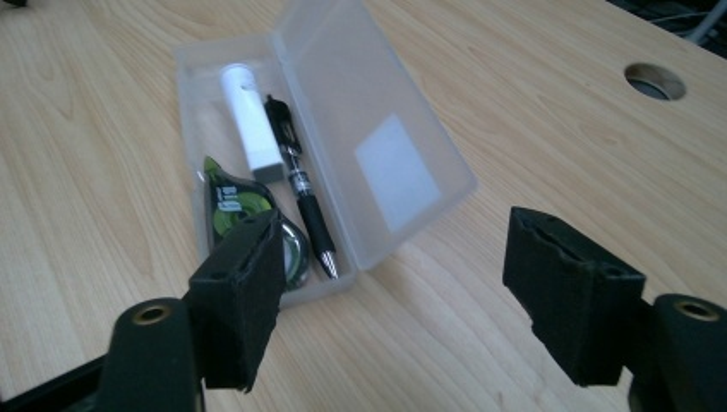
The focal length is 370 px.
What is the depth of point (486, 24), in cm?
34.4
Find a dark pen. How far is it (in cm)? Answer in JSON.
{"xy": [276, 107], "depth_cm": 25.3}
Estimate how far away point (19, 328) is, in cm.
17.7
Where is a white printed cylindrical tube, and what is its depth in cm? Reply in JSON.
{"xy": [244, 98], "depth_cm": 24.5}
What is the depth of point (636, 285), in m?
0.065
